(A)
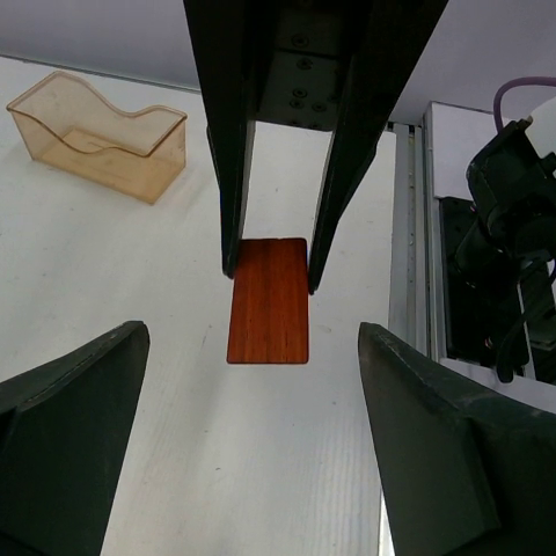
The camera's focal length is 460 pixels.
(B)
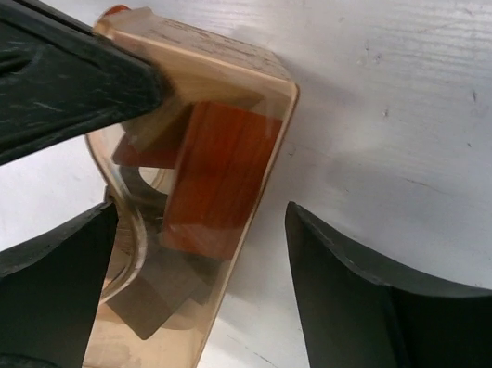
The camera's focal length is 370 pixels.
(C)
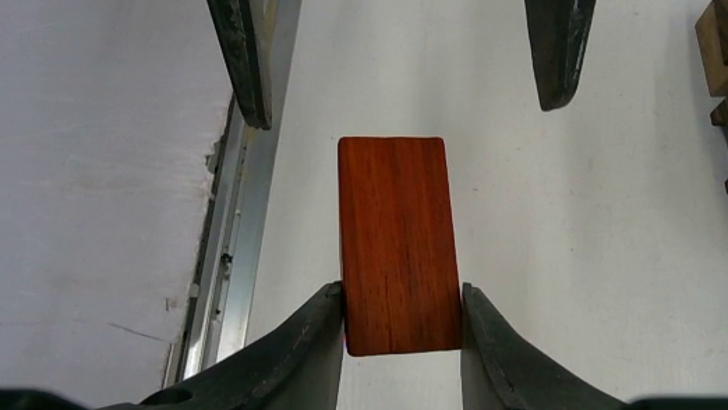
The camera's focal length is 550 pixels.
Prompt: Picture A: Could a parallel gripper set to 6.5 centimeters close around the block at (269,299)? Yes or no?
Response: yes

